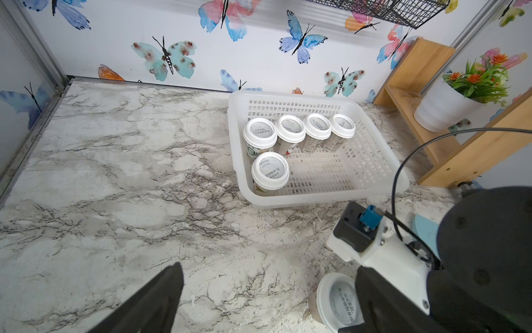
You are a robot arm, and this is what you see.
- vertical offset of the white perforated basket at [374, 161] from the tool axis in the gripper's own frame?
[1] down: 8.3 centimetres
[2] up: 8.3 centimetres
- 1
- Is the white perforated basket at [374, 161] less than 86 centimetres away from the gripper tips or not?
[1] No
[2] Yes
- 2
